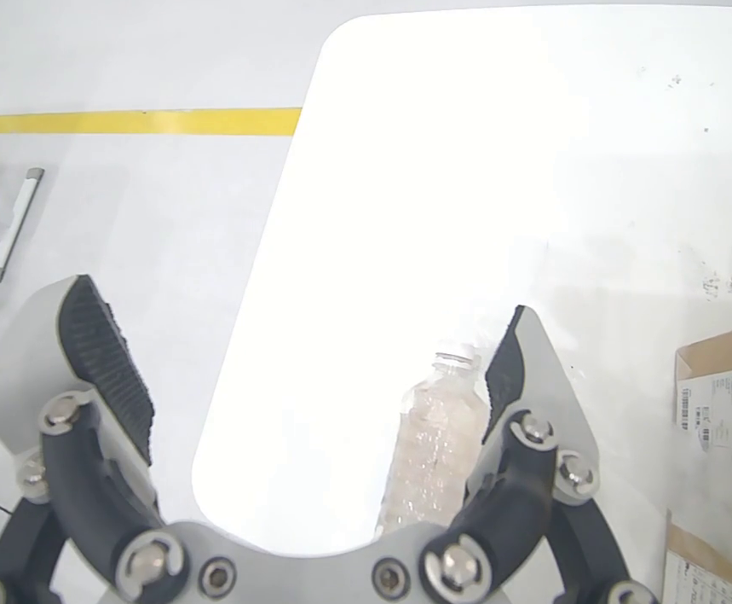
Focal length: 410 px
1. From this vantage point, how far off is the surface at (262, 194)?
117.1 cm
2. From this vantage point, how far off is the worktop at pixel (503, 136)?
41.3 cm
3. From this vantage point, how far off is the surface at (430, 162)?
42.2 cm
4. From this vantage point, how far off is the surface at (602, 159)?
38.7 cm
